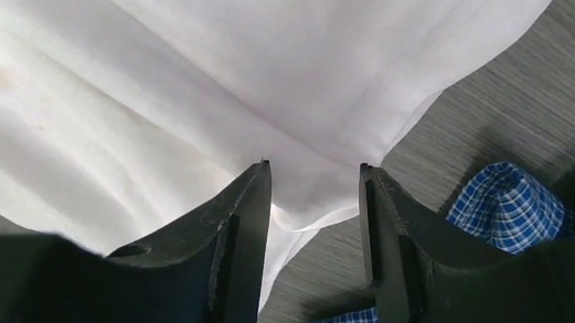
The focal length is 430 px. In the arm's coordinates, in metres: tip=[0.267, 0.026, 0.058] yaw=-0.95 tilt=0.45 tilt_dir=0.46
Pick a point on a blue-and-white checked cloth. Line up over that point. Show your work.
Blue-and-white checked cloth: pixel (500, 206)
Going straight down, the gripper lands at: (311, 128)
Offset right in the picture ≈ 0.078 m
Offset up in the picture ≈ -0.028 m
Picture right, in the arm's axes = (cos(yaw), sin(yaw)) = (cos(-0.95), sin(-0.95)) = (0.582, -0.813)
Picture up, in the arm's axes = (-sin(yaw), cos(yaw)) = (0.813, 0.582)
Move = offset right × picture right + offset up × picture up = 0.078 × (0.582, -0.813) + (-0.028) × (0.813, 0.582) = (0.023, -0.080) m
Target = tip + move = (0.267, 0.026) + (0.023, -0.080) = (0.290, -0.054) m
Length of the move = √(0.023² + (-0.080)²) = 0.083 m
Lined up before moving (within 0.02 m)? 0.083 ≥ 0.02, so no
